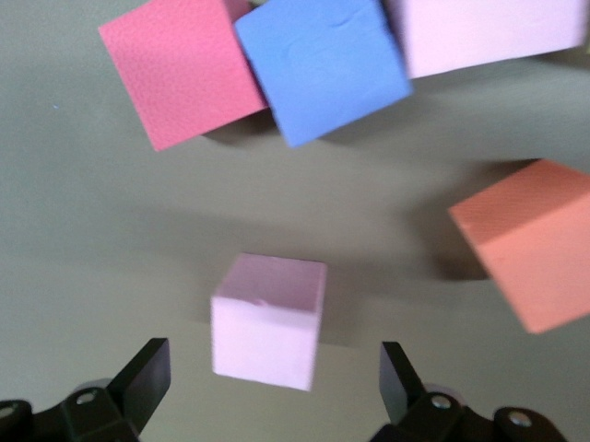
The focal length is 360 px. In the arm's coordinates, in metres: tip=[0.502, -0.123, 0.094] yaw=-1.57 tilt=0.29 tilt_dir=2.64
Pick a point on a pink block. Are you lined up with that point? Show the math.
Pink block: pixel (268, 317)
Spot straight below the gripper: (291, 303)
Offset right in the picture ≈ -0.012 m
Offset up in the picture ≈ -0.006 m
Picture right, in the arm's axes = (cos(yaw), sin(yaw)) = (cos(-1.57), sin(-1.57)) = (0.001, -1.000)
Picture up, in the arm's axes = (-sin(yaw), cos(yaw)) = (1.000, 0.001)
Move = offset right · picture right + offset up · picture up = -0.012 · (0.001, -1.000) + (-0.006) · (1.000, 0.001) = (-0.006, 0.012) m
New position = tip + move = (0.502, -0.123) + (-0.006, 0.012) = (0.496, -0.111) m
Length of the move = √((-0.006)² + 0.012²) = 0.013 m
Lined up (within 0.02 m)? 0.013 < 0.02, so yes
